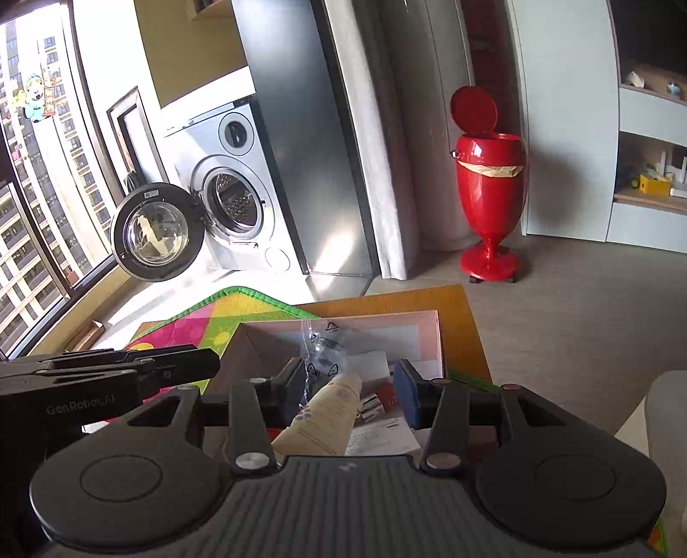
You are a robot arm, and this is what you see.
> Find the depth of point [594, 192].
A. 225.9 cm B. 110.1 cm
B
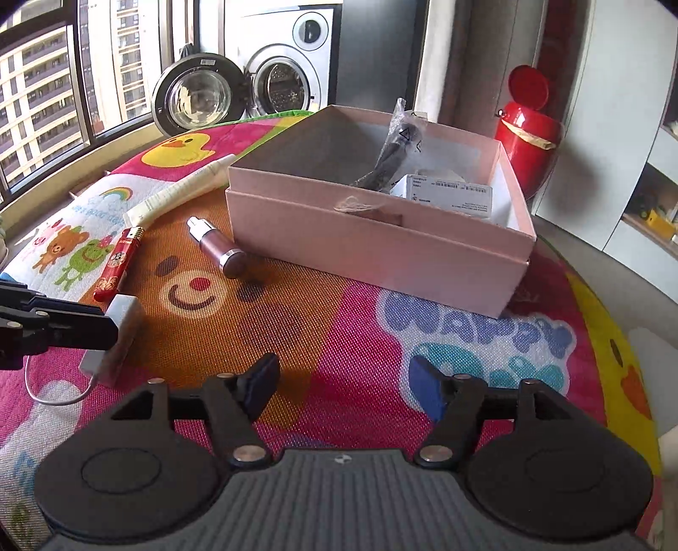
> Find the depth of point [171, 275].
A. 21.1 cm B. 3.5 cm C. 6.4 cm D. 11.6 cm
A
